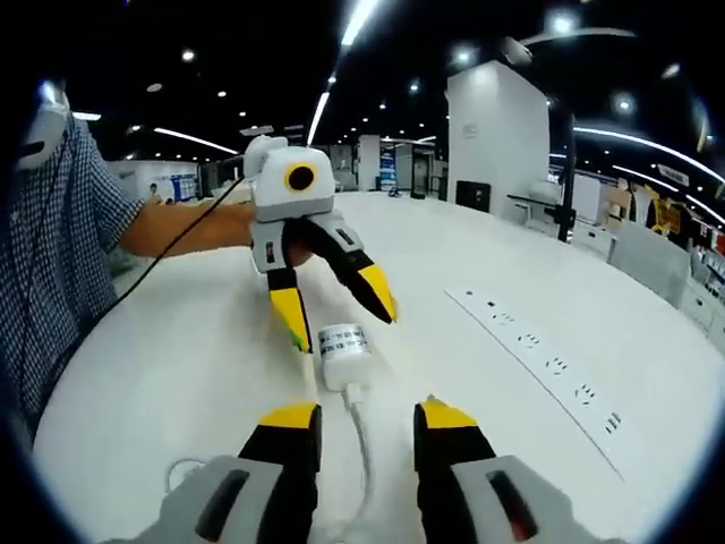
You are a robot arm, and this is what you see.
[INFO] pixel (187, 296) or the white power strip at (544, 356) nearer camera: the white power strip at (544, 356)
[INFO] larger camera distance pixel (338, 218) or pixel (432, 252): pixel (432, 252)
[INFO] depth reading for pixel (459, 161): 254.8 cm
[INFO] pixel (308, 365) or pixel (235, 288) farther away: pixel (235, 288)
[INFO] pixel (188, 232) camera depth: 24.4 cm
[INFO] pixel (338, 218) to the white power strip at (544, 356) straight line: 24.7 cm
